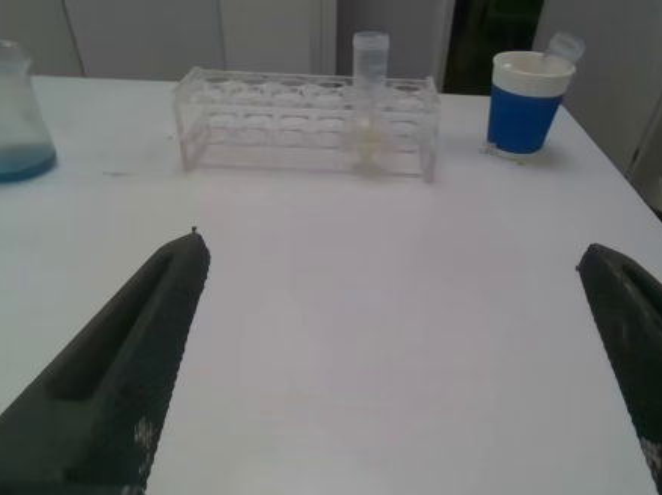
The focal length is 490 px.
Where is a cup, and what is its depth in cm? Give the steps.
Pixel: (532, 80)
Endpoints: (526, 154), (535, 52)
Apparent span = √((535 − 526)² + (154 − 52)²) = 102 px
Actual span ≈ 10.3 cm
Distance = focal length × actual span ÷ apparent span = 490 × 10.3 ÷ 102 = 49.5 cm
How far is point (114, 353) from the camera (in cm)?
8.9
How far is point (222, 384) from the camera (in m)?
0.275
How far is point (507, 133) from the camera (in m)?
0.496
